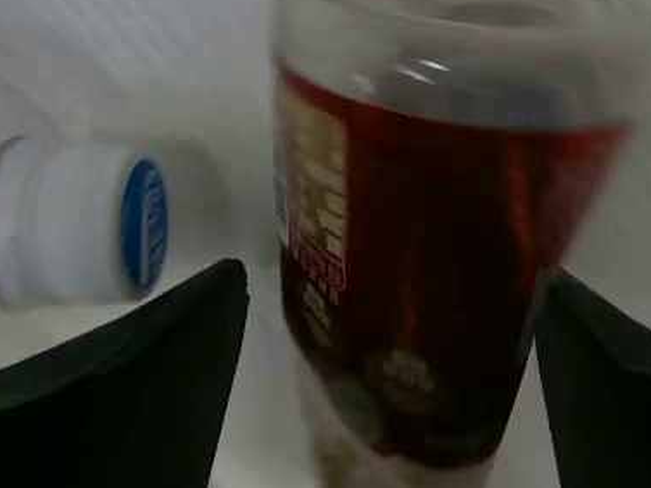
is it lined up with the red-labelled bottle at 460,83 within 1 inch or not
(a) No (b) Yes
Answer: a
